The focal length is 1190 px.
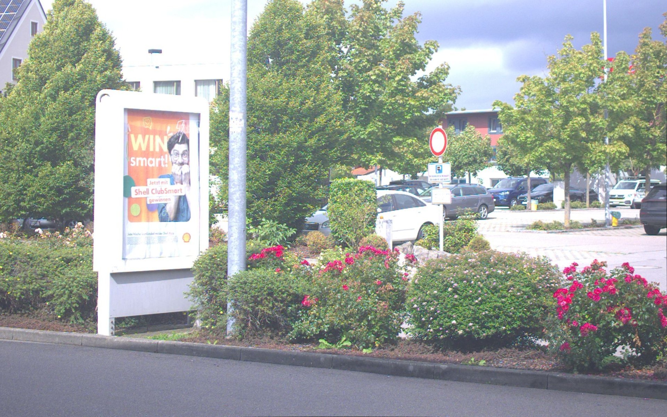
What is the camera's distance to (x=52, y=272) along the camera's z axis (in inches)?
549

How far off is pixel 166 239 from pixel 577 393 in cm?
584

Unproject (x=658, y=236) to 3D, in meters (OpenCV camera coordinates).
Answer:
(9.75, 0.95, 35.49)

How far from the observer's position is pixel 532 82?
40.9 meters

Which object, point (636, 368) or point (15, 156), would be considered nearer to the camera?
point (636, 368)

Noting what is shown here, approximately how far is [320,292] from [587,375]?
329cm

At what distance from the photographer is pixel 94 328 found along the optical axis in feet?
44.8

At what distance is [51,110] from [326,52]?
9.11 metres

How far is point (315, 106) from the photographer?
26.4m

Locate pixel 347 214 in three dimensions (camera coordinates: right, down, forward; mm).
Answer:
(358, 225, 25396)

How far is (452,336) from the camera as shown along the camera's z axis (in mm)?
10338

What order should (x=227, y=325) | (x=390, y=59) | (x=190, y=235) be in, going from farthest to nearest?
(x=390, y=59), (x=190, y=235), (x=227, y=325)

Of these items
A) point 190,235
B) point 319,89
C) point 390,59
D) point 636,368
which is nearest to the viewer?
point 636,368

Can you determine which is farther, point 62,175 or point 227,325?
point 62,175

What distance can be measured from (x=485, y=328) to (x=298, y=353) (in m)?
1.87

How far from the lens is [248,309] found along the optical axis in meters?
11.8

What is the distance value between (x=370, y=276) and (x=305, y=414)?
9.68ft

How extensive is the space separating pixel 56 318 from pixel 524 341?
18.9 feet

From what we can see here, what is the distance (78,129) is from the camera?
3219 centimetres

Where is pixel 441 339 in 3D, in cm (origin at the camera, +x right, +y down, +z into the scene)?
(97, 119, 1052)

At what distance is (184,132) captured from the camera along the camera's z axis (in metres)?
13.6

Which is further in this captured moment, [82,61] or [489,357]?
[82,61]

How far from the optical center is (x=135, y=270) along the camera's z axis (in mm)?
13128
